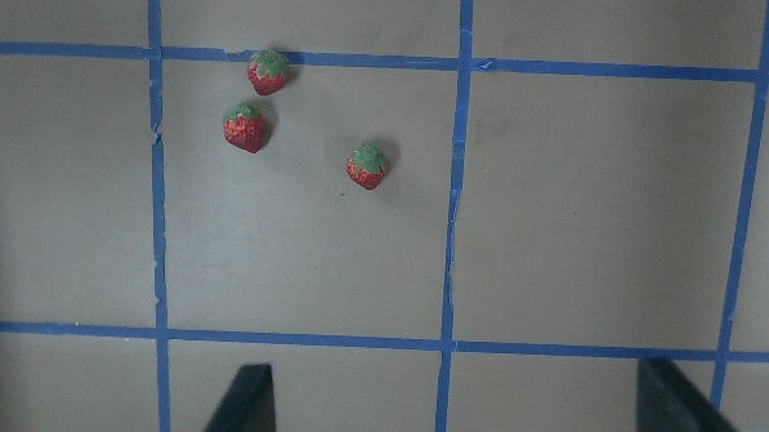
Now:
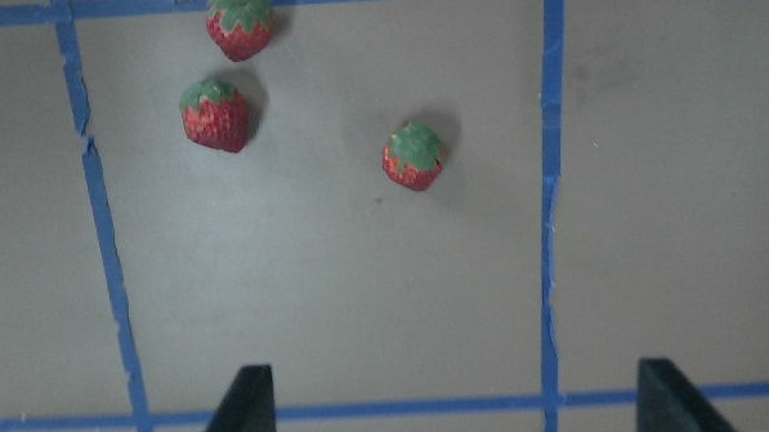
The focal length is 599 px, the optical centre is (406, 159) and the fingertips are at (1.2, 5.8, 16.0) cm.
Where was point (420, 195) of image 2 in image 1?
[370, 192]
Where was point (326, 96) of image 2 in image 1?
[316, 122]
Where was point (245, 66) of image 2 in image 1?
[266, 99]
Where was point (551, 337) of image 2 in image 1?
[450, 299]
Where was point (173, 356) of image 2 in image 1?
[190, 289]
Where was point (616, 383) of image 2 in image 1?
[492, 337]
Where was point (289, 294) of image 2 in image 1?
[276, 252]
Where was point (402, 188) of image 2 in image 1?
[358, 187]
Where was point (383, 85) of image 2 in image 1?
[352, 119]
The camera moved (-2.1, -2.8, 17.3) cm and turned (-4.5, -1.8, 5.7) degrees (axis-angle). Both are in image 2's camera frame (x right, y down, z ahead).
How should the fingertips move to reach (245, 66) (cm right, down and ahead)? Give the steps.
Same point in image 1: (266, 99)
Lens distortion: small
Corrected for the turn = (266, 99) rotated by (4.5, 1.8, -5.7) degrees = (277, 65)
Parallax in x = 277 - 245 = 32 px
Pixels from centre = 277 - 406 = -129 px
Depth = (focal length * move right - pixels from centre * move ahead) / parallax = (599 * (-2.1) - (-129) * 17.3) / 32 = (-1257.9 - (-2231.7)) / 32 = 973.8 / 32 = 30.4 cm
Right of the camera = (x - centre x) * depth / focal length = (245 - 406) * 30.4 / 599 = -8.2 cm
Down from the camera = (y - centre y) * depth / focal length = (66 - 159) * 30.4 / 599 = -4.7 cm
Offset = (right, down, depth) - fingertips = (-8.2, -4.7, 30.4) - (1.2, 5.8, 16.0) = (-9.4, -10.5, 14.4) cm
Between the fingers? no
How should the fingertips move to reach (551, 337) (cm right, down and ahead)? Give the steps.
Same point in image 1: (450, 299)
Lens distortion: small
Corrected for the turn = (450, 299) rotated by (4.5, 1.8, -5.7) degrees = (479, 245)
Parallax in y = 245 - 337 = -92 px
Pixels from centre = 245 - 159 = 86 px
Depth = (focal length * move down - pixels from centre * move ahead) / parallax = (599 * (-2.8) - 86 * 17.3) / (-92) = (-1677.2 - 1487.8) / (-92) = -3165 / (-92) = 34.4 cm
Right of the camera = (x - centre x) * depth / focal length = (551 - 406) * 34.4 / 599 = 8.3 cm
Down from the camera = (y - centre y) * depth / focal length = (337 - 159) * 34.4 / 599 = 10.2 cm
Offset = (right, down, depth) - fingertips = (8.3, 10.2, 34.4) - (1.2, 5.8, 16.0) = (7.1, 4.4, 18.4) cm
Between the fingers? no
